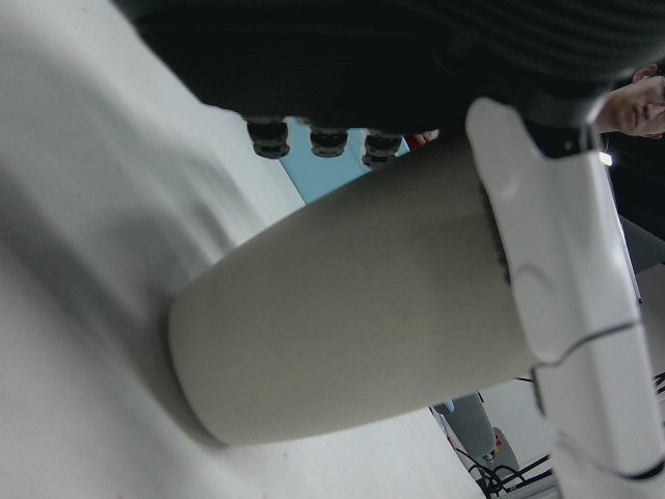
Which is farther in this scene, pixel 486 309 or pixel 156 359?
pixel 156 359

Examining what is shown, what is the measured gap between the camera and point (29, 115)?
139mm

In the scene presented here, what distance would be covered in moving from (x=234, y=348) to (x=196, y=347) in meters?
0.01

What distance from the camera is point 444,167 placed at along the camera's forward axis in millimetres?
103

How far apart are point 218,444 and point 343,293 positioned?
74 millimetres

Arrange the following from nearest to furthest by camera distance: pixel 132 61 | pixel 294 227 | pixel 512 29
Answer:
pixel 512 29 → pixel 294 227 → pixel 132 61

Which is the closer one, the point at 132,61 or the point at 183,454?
the point at 183,454

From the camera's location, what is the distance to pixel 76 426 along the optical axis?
102 millimetres

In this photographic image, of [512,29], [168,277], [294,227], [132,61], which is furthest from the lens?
[132,61]

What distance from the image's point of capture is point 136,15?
0.250ft

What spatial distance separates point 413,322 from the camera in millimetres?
105

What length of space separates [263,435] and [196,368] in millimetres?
26

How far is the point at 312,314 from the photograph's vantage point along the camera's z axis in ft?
0.37

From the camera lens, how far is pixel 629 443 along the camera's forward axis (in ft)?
0.26

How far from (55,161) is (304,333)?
0.298ft

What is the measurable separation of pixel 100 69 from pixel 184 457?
15.8 cm

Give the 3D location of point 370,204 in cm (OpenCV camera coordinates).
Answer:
(0.8, -1.0, 11.0)

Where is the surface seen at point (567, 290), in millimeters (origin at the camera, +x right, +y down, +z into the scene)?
(36, 7, 74)

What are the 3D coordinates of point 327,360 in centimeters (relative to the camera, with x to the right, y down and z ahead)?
(-0.1, 2.7, 11.3)

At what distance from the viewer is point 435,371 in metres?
0.11

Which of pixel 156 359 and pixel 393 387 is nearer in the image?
pixel 393 387

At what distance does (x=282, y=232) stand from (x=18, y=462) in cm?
7.2

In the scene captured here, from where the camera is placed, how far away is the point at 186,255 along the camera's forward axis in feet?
0.62
